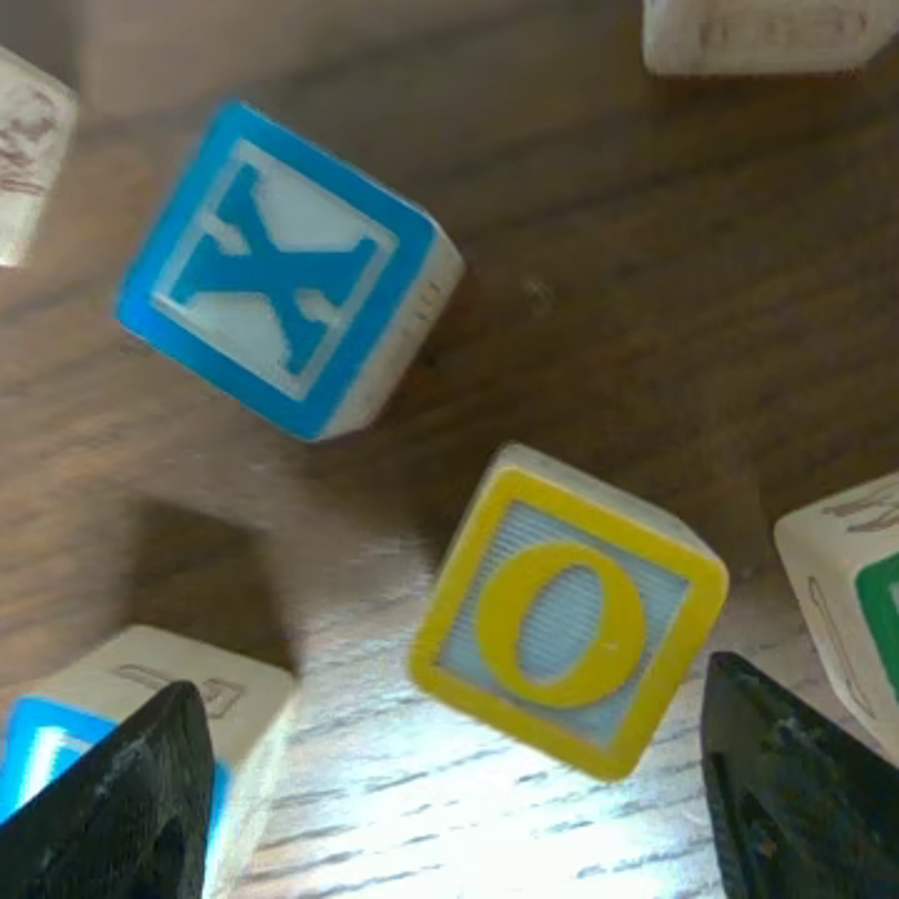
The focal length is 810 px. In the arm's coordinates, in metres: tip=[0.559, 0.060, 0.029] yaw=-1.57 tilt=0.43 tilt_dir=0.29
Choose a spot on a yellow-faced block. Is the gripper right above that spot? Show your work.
Yellow-faced block: pixel (580, 590)
Where the gripper would land: (431, 737)
Error right in the image ≈ 0.017 m
Error up in the image ≈ 0.018 m
Image right, in the arm's axes = (cos(yaw), sin(yaw)) = (cos(-1.57), sin(-1.57)) = (0.001, -1.000)
Image up, in the arm's axes = (-sin(yaw), cos(yaw)) = (1.000, 0.001)
Move = error right × image right + error up × image up = 0.017 × (0.001, -1.000) + 0.018 × (1.000, 0.001) = (0.018, -0.017) m
New position = tip + move = (0.559, 0.060) + (0.018, -0.017) = (0.577, 0.043) m
Length of the move = √(0.018² + (-0.017)²) = 0.025 m
Lined up (within 0.02 m)? 0.025 ≥ 0.02, so no
